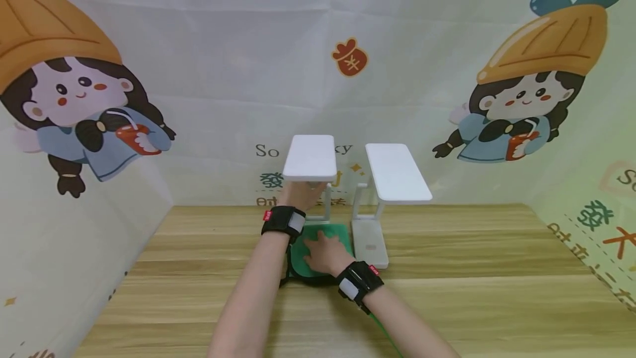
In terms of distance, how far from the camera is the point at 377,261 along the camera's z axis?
552mm

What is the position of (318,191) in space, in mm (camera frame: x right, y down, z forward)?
(-15, 31, 512)

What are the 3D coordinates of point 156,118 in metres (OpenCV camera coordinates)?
(-0.346, -0.134, 0.526)

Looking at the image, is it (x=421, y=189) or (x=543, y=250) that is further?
(x=543, y=250)

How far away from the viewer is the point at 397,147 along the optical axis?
42.5 centimetres

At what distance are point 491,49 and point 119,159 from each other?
2.467 feet

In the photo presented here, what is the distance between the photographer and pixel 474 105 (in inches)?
19.67

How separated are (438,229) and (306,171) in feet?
1.538

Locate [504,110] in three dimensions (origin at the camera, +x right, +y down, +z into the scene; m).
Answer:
(0.357, -0.150, 0.512)

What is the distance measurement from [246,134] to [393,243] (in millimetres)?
438

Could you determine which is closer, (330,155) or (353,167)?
(330,155)

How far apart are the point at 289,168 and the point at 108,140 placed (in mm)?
430

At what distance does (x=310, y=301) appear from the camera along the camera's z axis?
1.634 feet

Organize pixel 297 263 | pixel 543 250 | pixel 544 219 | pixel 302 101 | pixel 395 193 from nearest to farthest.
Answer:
pixel 395 193 < pixel 302 101 < pixel 297 263 < pixel 543 250 < pixel 544 219

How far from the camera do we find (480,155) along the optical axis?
60.4 cm

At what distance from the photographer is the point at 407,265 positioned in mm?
558

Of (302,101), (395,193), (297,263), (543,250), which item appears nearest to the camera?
(395,193)

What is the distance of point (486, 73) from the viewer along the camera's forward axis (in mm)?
466

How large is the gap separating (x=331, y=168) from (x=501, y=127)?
43.5 centimetres

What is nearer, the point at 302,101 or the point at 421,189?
the point at 421,189

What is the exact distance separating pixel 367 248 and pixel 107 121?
614 millimetres

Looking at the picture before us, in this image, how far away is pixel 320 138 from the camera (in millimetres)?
435

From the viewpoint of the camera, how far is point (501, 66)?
0.456 meters
